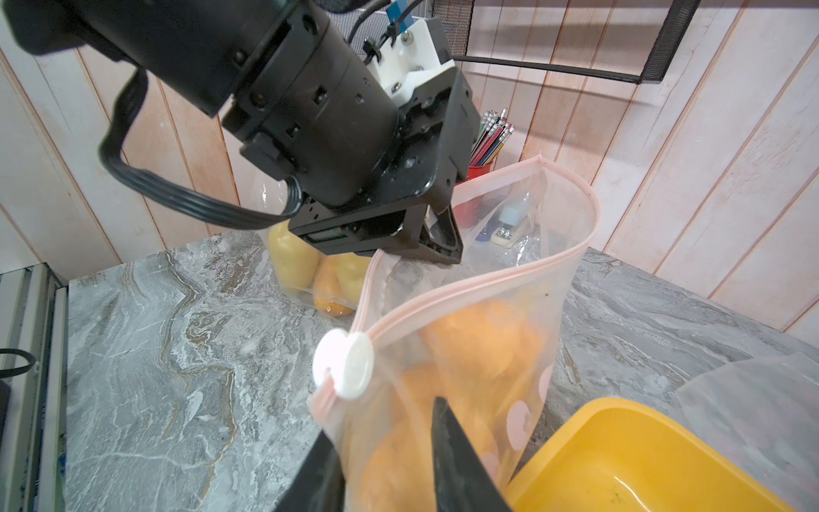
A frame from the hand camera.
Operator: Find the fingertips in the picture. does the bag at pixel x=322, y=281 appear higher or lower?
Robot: The bag at pixel x=322, y=281 is higher in the picture.
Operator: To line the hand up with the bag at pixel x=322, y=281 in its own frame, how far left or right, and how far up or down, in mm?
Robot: Shift 83 millimetres left and 86 millimetres down.
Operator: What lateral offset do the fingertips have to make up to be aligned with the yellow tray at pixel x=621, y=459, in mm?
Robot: It comes to 185 millimetres right.
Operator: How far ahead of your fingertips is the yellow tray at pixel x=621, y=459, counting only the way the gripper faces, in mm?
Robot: Something like 77 millimetres.
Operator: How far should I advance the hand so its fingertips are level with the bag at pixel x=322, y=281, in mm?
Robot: 215 millimetres or so.
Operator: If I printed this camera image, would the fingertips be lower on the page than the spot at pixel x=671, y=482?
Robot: No.
